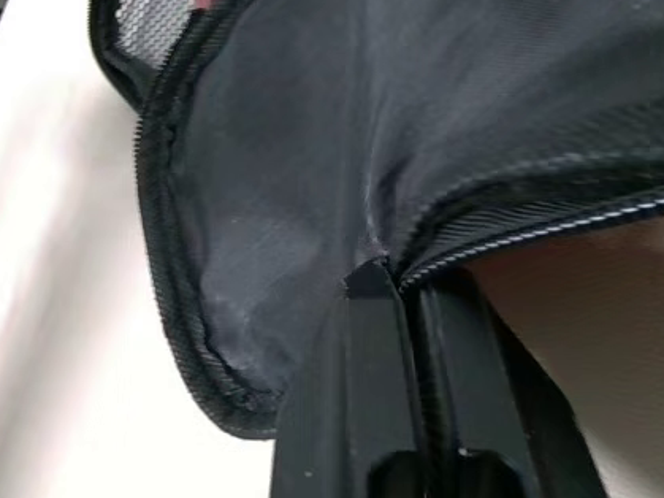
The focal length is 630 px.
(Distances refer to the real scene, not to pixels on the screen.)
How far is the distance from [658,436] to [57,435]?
221 mm

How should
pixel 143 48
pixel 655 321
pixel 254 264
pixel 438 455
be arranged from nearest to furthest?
pixel 438 455 < pixel 655 321 < pixel 254 264 < pixel 143 48

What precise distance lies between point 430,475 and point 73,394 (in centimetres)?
21.5

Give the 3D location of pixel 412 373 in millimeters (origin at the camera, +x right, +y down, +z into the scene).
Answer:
(9, 13, 68)

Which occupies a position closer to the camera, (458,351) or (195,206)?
(458,351)

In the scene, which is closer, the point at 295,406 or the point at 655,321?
the point at 295,406

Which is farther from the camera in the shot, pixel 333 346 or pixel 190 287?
pixel 190 287

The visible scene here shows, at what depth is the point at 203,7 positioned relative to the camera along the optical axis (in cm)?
20.1

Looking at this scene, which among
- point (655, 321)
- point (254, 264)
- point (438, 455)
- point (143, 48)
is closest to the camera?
point (438, 455)

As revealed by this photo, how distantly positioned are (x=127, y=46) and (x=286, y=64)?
0.346 feet

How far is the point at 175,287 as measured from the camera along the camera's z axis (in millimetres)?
145

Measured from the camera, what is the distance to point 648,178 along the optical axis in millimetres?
76

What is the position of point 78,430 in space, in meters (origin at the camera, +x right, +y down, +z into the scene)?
(-0.094, 0.067, 0.234)

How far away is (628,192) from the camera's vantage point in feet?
0.250

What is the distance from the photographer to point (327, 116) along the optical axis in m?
0.143

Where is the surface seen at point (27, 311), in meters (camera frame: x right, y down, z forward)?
(-0.150, 0.031, 0.310)

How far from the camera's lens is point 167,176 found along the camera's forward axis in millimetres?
177

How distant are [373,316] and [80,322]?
0.217 metres

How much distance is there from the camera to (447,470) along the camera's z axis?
6.5cm

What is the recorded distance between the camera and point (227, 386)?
4.90 inches

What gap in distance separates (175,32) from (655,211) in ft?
0.613

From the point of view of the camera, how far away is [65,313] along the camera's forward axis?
0.275m

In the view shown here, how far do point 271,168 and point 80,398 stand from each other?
14.2 cm
